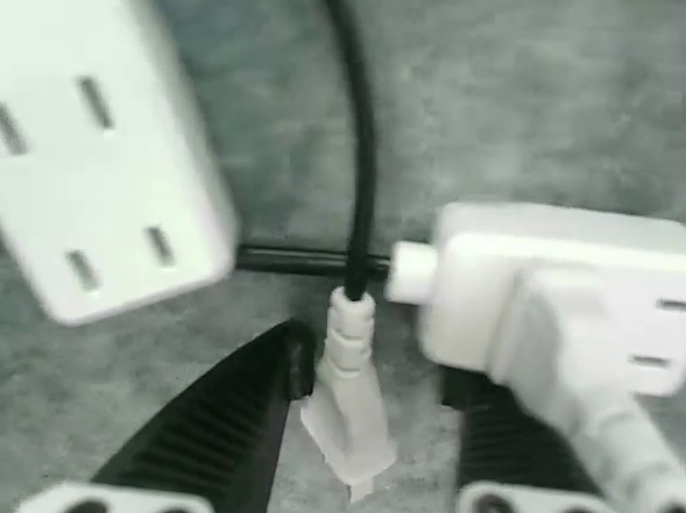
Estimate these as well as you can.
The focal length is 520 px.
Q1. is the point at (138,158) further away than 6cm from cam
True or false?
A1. true

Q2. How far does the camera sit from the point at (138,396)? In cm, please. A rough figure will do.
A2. ~13cm

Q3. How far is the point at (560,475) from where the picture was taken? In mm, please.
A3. ~80mm

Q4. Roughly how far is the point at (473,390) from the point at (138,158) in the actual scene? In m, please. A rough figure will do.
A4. ~0.07m

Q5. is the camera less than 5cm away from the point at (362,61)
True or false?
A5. false

